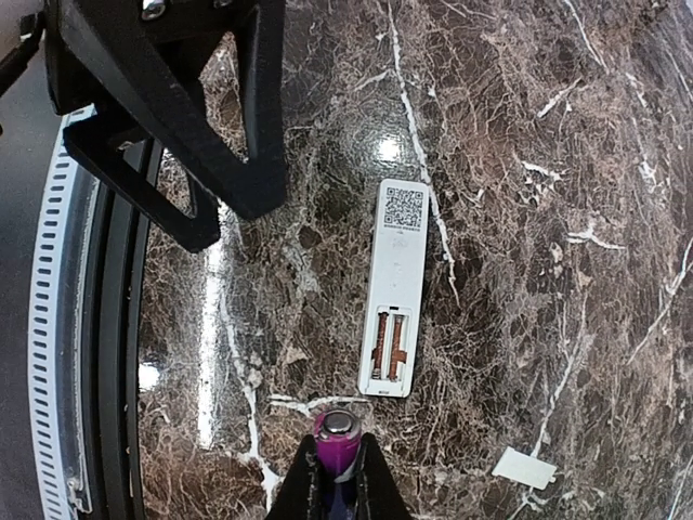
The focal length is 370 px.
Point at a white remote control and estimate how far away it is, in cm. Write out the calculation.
Pixel: (395, 287)
Endpoints: (383, 397), (406, 180)
Size in pixels = sqrt((406 - 383)^2 + (397 - 180)^2) = 218 px
Real size ≈ 14.9 cm
Depth = focal length * real size / size in pixels = 370 * 14.9 / 218 = 25.3 cm
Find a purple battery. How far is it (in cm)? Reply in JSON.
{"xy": [337, 431], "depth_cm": 7.5}
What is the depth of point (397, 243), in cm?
24.7
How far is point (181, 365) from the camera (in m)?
0.258
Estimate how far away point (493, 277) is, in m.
0.266
